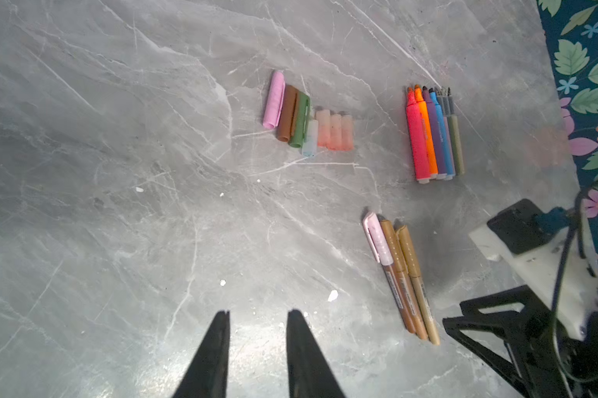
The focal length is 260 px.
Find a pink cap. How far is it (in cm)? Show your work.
Location: (273, 106)
Edges: (269, 129), (281, 71)
Apparent size = √((281 - 269)² + (129 - 71)²) = 59 px
Physical size ≈ 6.1 cm
Depth = focal length × physical size / apparent size = 260 × 6.1 / 59 = 26.9 cm
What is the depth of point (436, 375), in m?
0.31
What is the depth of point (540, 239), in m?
0.21
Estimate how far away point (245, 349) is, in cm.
7.3
